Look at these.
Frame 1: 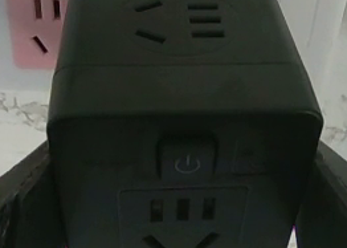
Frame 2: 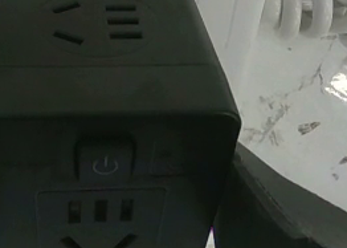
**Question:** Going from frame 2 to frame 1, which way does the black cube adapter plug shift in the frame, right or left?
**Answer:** Right.

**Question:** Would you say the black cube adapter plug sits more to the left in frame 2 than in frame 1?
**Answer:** Yes.

